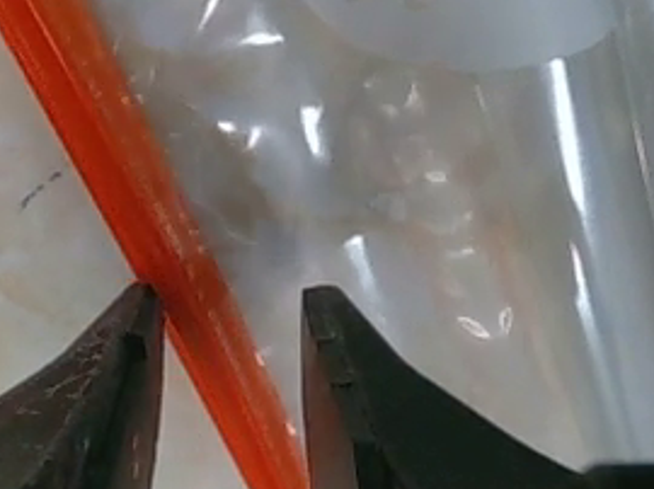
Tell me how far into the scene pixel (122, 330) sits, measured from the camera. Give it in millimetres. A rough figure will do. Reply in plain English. Somewhere near 119 mm.
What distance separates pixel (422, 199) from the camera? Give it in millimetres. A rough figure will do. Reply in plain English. Maybe 161 mm.
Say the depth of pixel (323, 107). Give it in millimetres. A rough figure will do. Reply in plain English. 146 mm.
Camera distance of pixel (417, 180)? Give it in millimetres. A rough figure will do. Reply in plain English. Somewhere near 159 mm.
